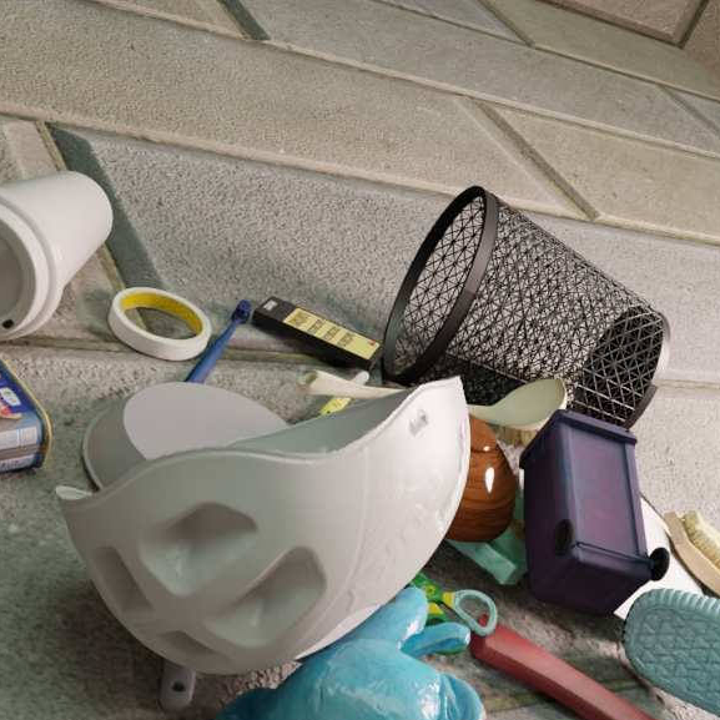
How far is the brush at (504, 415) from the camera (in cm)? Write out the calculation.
Edge pixels: (300, 386), (569, 396)
Physical size across the view ~ 25.5 cm
Apparent size = sqrt((569 - 300)**2 + (396 - 386)**2) = 269 px
Focal length ~ 1150 px
Depth = focal length * physical size / apparent size = 1150 * 25.5 / 269 = 109.0 cm
